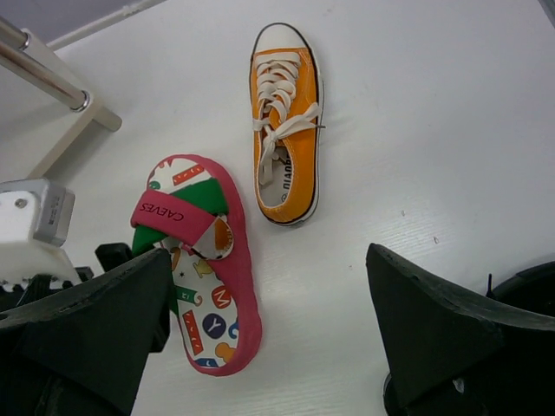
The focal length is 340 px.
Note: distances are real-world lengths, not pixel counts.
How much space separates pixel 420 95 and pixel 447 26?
0.09 metres

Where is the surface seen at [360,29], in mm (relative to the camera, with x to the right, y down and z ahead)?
(101, -225, 424)

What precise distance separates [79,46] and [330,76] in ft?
1.37

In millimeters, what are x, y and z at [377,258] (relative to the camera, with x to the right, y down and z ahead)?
(38, 19, 133)

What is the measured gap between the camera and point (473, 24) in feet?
1.28

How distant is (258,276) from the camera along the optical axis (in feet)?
1.27

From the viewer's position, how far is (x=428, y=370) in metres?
0.09

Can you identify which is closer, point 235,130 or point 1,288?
point 1,288

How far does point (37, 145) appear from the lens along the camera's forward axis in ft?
1.41

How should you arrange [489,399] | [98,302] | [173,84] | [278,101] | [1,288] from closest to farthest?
[489,399], [98,302], [1,288], [278,101], [173,84]

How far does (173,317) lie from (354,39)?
1.321ft

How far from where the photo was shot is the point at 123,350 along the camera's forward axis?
0.343ft

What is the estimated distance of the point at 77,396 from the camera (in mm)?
81

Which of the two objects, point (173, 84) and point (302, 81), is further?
point (173, 84)

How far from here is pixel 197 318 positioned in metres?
0.36

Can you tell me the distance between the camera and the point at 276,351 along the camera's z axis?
0.36 meters

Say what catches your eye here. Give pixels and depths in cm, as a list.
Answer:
- orange sneaker (286, 165): 37.9 cm

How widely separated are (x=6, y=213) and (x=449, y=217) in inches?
14.46
